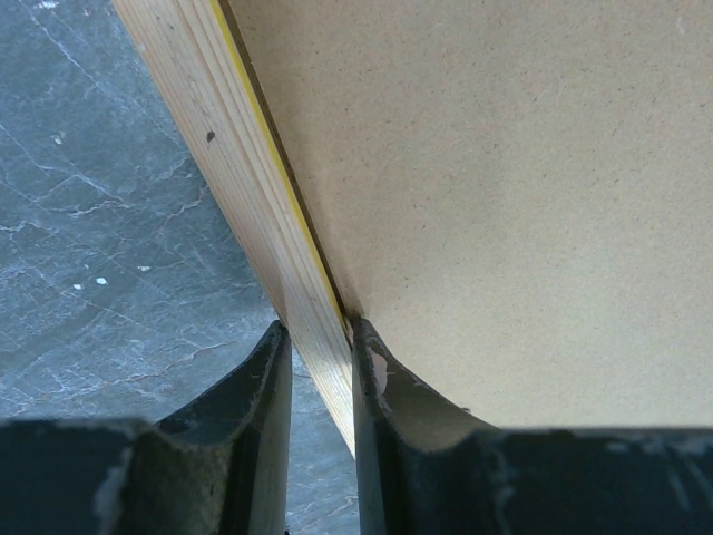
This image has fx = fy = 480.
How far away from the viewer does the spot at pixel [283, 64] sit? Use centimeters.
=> 10.4 cm
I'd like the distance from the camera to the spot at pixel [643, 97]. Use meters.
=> 0.124 m
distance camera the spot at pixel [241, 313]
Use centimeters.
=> 15.5 cm
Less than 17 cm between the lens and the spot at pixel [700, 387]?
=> no
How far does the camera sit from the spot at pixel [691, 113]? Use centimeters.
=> 12.9 cm
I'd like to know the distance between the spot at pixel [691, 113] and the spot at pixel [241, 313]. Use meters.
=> 0.138 m
